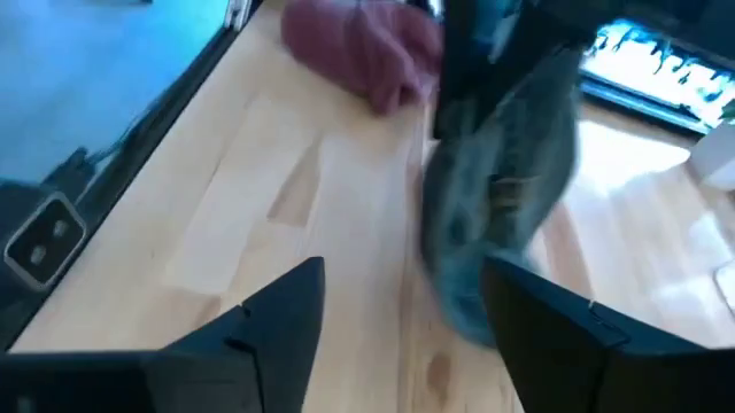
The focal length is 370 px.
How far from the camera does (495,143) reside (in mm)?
176

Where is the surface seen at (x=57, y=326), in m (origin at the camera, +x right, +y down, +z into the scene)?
(-0.180, 0.067, 0.211)

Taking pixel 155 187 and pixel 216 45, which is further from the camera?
pixel 216 45

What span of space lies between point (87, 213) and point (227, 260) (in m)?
0.10

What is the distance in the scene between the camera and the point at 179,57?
371 mm

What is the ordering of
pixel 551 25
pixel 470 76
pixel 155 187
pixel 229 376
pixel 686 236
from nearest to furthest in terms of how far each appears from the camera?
pixel 229 376
pixel 551 25
pixel 470 76
pixel 155 187
pixel 686 236

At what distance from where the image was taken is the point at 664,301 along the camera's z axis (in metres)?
0.36

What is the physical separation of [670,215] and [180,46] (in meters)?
0.59

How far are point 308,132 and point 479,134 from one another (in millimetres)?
223

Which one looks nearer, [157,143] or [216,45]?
[157,143]

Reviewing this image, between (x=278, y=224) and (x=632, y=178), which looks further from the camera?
(x=632, y=178)

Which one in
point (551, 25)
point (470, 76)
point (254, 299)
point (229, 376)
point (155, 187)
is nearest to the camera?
point (229, 376)

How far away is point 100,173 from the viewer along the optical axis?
27.1 centimetres

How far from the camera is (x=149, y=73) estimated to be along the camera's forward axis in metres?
0.35

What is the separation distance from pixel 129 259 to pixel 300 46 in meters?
0.29

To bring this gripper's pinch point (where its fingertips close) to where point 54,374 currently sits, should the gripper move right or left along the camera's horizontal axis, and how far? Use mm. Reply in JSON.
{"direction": "left", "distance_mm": 40}

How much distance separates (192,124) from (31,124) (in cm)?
11.1

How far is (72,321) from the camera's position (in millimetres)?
215

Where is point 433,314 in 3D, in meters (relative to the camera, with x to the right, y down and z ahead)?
(0.046, 0.081, 0.284)

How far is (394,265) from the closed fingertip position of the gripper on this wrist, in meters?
0.19

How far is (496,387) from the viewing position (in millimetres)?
264

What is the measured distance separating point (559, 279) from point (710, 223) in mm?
289

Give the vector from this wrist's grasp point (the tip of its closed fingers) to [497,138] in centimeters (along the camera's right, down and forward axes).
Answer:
(4.8, -5.1, 6.6)

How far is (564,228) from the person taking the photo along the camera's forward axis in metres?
0.38

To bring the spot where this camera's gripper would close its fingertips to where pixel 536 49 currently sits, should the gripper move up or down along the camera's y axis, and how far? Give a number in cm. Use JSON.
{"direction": "up", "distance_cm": 8.2}

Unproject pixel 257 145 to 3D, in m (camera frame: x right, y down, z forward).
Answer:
(-0.103, -0.057, 0.333)

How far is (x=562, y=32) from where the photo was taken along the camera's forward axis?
14.0 centimetres
